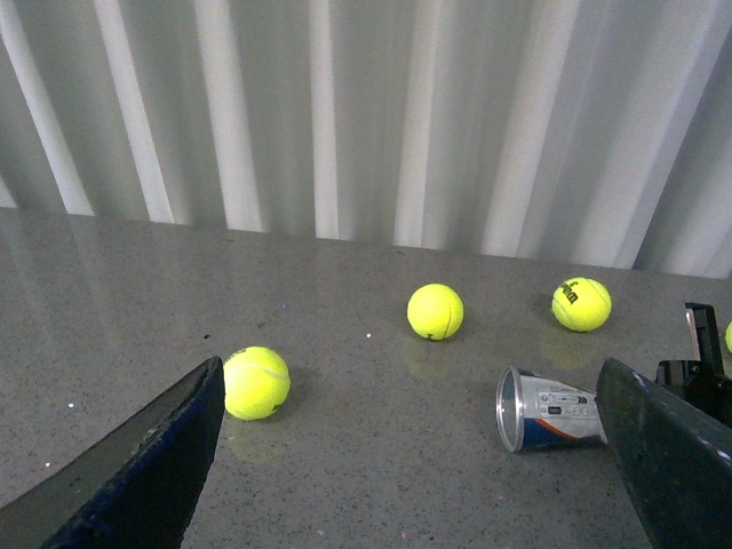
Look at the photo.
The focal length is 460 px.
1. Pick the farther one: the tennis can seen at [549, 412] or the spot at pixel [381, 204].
spot at pixel [381, 204]
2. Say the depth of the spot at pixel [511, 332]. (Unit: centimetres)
58
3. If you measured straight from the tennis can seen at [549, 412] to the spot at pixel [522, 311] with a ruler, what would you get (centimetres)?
26
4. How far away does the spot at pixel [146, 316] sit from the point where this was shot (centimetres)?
56
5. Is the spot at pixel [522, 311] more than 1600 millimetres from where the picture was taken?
no
